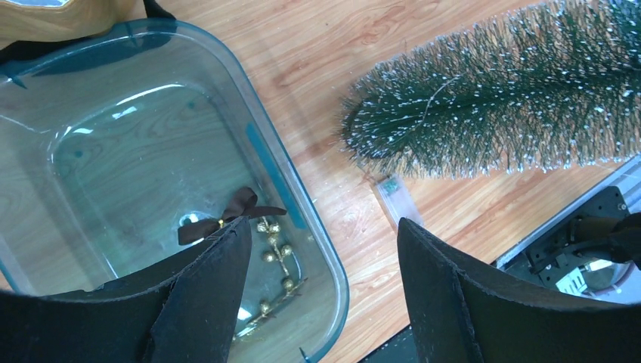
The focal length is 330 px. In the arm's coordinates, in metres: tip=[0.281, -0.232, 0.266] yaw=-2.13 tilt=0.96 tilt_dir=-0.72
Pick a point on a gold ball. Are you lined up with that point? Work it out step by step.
Gold ball: at (286, 249)
Where the gripper would land if lowered vertically: (278, 209)
Gap right in the picture ≈ 0.013 m
Gap up in the picture ≈ -0.049 m
Picture right, in the arm's axes = (cos(yaw), sin(yaw)) = (cos(-2.13), sin(-2.13)) = (-0.531, -0.848)
Picture up, in the arm's axes = (-sin(yaw), cos(yaw)) = (0.848, -0.531)
Move = gap right · picture right + gap up · picture up = 0.013 · (-0.531, -0.848) + (-0.049) · (0.848, -0.531) = (-0.048, 0.015) m
New position = tip + move = (0.281, -0.232) + (-0.048, 0.015) = (0.233, -0.217) m
Length of the move = √((-0.048)² + 0.015²) = 0.050 m
Lined up (within 0.02 m)? 0.050 ≥ 0.02, so no
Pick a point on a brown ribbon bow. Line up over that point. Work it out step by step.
Brown ribbon bow: at (199, 230)
Where the gripper would land if lowered vertically: (278, 209)
Gap right in the picture ≈ -0.084 m
Gap up in the picture ≈ -0.023 m
Picture right, in the arm's axes = (cos(yaw), sin(yaw)) = (cos(-2.13), sin(-2.13)) = (-0.531, -0.848)
Picture up, in the arm's axes = (-sin(yaw), cos(yaw)) = (0.848, -0.531)
Move = gap right · picture right + gap up · picture up = -0.084 · (-0.531, -0.848) + (-0.023) · (0.848, -0.531) = (0.025, 0.083) m
New position = tip + move = (0.281, -0.232) + (0.025, 0.083) = (0.306, -0.149) m
Length of the move = √(0.025² + 0.083²) = 0.087 m
Lined up to begin with (within 0.02 m)? 0.087 ≥ 0.02, so no
